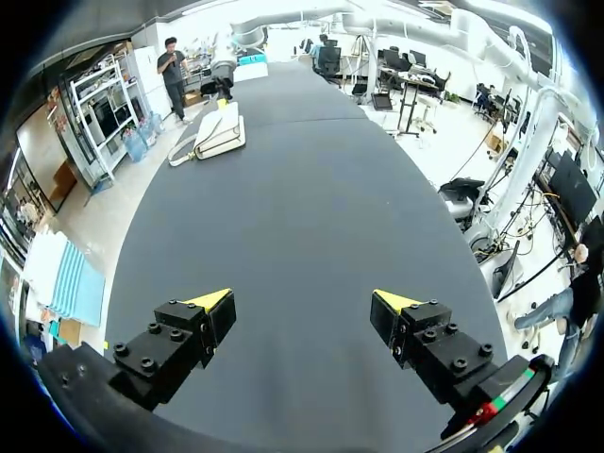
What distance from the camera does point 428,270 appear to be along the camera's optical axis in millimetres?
256

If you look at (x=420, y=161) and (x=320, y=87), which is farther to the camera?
(x=420, y=161)

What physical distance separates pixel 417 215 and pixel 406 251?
0.283 feet

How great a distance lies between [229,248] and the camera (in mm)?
299

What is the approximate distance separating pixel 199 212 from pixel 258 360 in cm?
28.3

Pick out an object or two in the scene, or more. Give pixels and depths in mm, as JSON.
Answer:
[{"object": "bag", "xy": [219, 132], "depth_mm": 454}]

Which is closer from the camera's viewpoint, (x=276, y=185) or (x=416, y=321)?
(x=416, y=321)

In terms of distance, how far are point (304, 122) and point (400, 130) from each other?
6.687 ft

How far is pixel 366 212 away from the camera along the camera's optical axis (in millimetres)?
331

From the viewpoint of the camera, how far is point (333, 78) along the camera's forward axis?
3839mm

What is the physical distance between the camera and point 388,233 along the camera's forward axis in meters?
0.302

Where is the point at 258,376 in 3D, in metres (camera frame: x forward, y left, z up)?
(0.185, 0.052, -0.182)

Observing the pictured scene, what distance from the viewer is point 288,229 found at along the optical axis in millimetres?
316

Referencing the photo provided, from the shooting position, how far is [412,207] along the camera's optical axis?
33.4 cm

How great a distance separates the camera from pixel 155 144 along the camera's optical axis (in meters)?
2.569

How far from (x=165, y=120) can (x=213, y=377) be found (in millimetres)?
5171

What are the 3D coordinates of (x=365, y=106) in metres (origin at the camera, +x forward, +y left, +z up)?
(1.871, -0.713, 1.322)

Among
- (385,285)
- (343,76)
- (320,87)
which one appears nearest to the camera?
(385,285)
